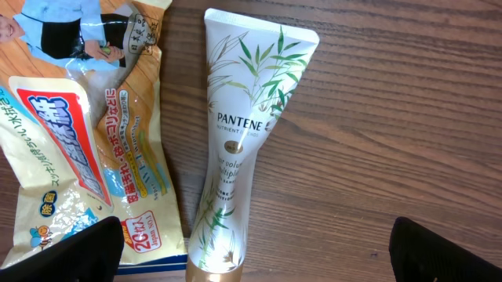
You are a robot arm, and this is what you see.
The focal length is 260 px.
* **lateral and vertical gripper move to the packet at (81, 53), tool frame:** left by 94 millimeters; up by 55 millimeters
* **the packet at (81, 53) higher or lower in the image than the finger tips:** higher
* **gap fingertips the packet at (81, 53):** 132 millimeters
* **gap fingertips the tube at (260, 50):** 115 millimeters
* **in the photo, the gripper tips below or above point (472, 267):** above
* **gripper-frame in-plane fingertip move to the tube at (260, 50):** right by 6 millimeters; up by 53 millimeters
